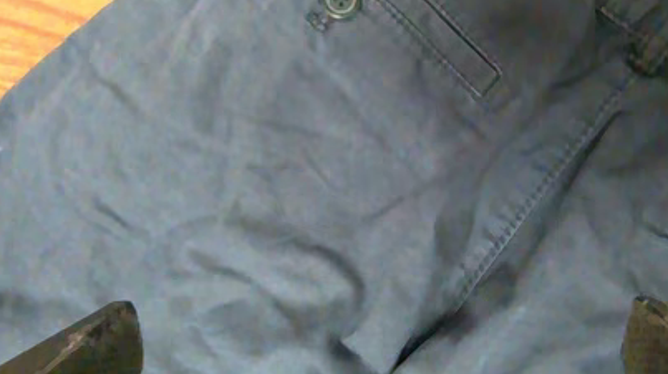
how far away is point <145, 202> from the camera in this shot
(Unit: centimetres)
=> 24.8 cm or so.
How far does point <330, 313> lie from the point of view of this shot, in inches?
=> 8.8 in from the camera.
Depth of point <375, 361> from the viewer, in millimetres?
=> Maybe 219 mm.
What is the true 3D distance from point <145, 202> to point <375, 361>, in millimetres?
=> I get 122 mm.
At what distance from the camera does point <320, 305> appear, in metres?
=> Depth: 0.224 m.
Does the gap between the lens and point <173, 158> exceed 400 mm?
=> Nope
